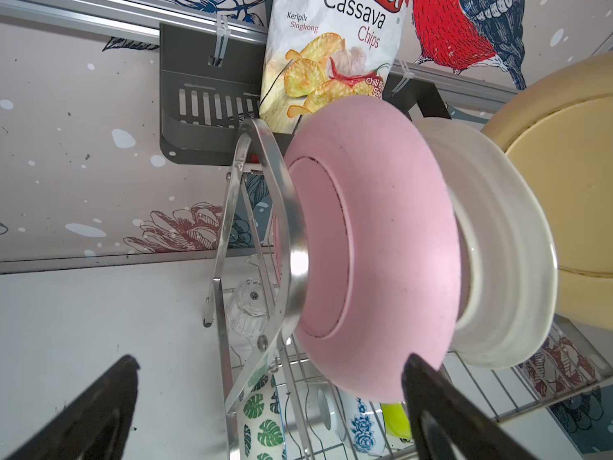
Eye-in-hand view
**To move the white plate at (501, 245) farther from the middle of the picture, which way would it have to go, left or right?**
Right

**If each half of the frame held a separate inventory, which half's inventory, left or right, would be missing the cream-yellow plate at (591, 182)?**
Left

